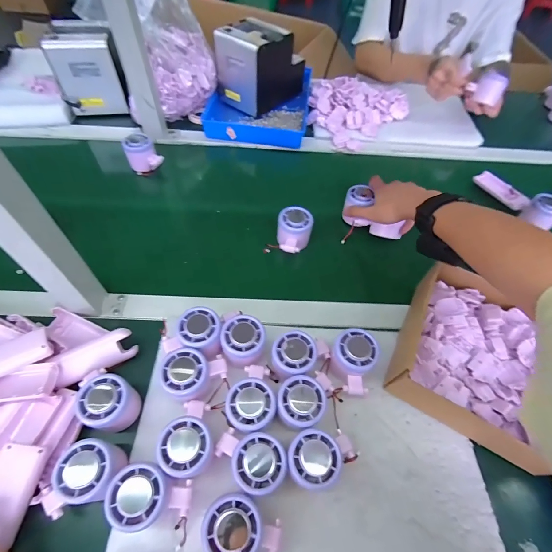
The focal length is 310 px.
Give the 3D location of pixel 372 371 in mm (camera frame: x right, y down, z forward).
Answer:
(130, 130, 416)

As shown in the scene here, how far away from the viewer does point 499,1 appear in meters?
0.815

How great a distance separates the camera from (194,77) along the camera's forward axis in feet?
2.230

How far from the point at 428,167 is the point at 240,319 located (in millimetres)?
701

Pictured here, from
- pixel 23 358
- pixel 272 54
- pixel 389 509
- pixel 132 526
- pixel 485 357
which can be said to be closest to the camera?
pixel 132 526

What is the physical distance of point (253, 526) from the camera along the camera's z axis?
0.910 feet

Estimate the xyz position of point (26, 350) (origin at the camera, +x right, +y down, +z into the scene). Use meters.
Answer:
(-0.302, 0.091, 0.369)

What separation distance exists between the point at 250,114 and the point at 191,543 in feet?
2.566

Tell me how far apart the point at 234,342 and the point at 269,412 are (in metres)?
0.092

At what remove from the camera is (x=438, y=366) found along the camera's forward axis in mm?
382

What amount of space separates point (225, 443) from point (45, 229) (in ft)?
0.983

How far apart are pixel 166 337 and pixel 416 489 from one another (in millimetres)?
350

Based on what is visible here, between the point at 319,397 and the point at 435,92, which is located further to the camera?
the point at 435,92

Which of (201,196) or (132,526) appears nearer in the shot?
(132,526)

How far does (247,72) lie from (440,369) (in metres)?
0.677

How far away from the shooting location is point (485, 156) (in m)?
0.743

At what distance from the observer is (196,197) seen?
0.839 m

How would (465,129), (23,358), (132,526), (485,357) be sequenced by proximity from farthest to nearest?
(465,129), (485,357), (23,358), (132,526)

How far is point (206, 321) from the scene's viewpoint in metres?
0.390

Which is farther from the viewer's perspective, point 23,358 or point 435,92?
point 435,92

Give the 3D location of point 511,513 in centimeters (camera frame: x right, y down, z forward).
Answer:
(27.0, 27.4, 34.9)

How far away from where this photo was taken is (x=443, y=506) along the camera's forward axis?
13.36 inches

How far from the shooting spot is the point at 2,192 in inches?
10.97
